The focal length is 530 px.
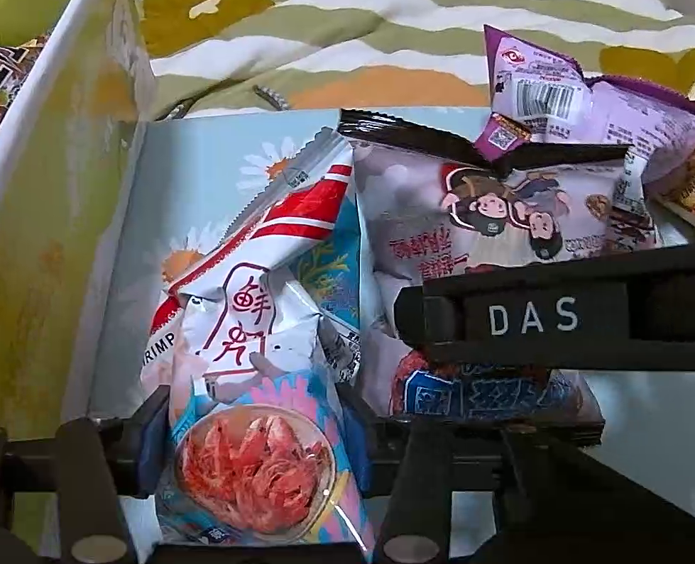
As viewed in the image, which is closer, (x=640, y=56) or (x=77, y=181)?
(x=77, y=181)

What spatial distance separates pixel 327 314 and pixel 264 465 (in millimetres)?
46

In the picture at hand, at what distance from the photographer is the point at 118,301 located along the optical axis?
0.224 metres

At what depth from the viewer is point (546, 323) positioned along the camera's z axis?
0.101 meters

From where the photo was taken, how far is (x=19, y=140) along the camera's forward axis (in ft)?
0.400

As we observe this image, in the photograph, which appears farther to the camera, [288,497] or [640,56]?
[640,56]

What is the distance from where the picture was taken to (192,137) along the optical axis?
281 millimetres

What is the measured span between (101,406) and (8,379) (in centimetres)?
7.9

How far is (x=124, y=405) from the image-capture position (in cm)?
19.9

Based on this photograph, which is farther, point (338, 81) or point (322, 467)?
point (338, 81)

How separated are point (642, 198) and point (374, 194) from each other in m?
0.117

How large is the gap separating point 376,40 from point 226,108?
22.2cm

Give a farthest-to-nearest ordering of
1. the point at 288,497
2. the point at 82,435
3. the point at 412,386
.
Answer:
1. the point at 412,386
2. the point at 288,497
3. the point at 82,435

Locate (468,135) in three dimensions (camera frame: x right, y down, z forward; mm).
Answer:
(70, -81, 285)

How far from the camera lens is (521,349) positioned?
10.4 centimetres

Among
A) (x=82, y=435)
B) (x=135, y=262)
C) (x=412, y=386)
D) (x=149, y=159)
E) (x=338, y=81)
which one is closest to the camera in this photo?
(x=82, y=435)

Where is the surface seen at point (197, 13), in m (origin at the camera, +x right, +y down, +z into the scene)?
(-0.202, -0.388, 0.664)

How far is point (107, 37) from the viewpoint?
0.622 ft

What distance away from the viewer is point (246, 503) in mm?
108

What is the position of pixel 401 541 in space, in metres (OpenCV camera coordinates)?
(0.008, 0.034, 0.064)

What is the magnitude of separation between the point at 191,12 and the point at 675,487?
2.522 ft

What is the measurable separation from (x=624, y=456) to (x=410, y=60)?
0.542 metres

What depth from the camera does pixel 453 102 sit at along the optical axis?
0.571 meters
